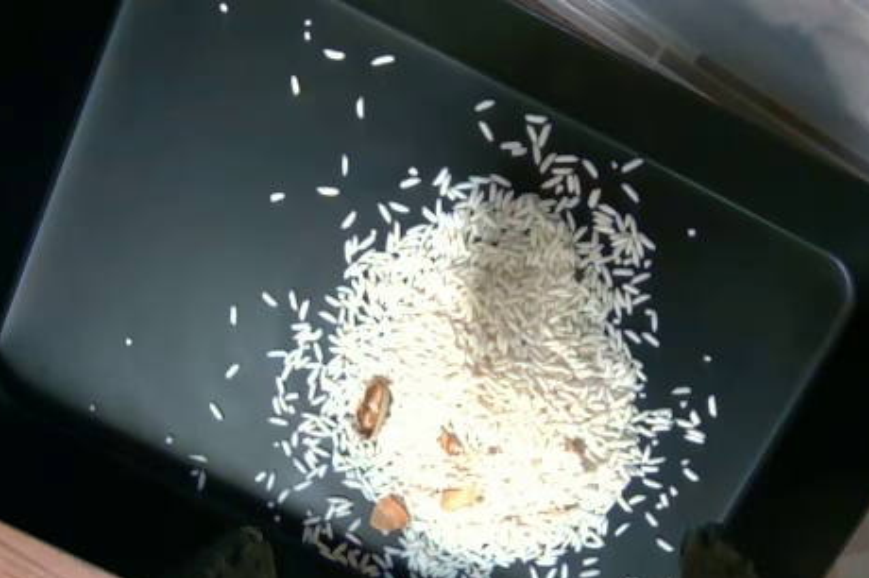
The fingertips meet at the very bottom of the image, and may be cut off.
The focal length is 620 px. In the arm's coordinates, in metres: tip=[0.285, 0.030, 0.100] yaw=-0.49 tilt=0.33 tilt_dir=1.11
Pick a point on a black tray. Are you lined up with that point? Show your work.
Black tray: pixel (813, 261)
Where the gripper would land: (470, 404)
Error right in the picture ≈ 0.108 m
Error up in the picture ≈ 0.048 m
Picture right, in the arm's axes = (cos(yaw), sin(yaw)) = (cos(-0.49), sin(-0.49)) = (0.882, -0.471)
Picture up, in the arm's axes = (-sin(yaw), cos(yaw)) = (0.471, 0.882)
Move = error right × picture right + error up × picture up = 0.108 × (0.882, -0.471) + 0.048 × (0.471, 0.882) = (0.118, -0.009) m
Goal = tip + move = (0.285, 0.030) + (0.118, -0.009) = (0.403, 0.021) m
Distance to move = √(0.118² + (-0.009)²) = 0.118 m
Lined up (within 0.02 m)? 0.118 ≥ 0.02, so no
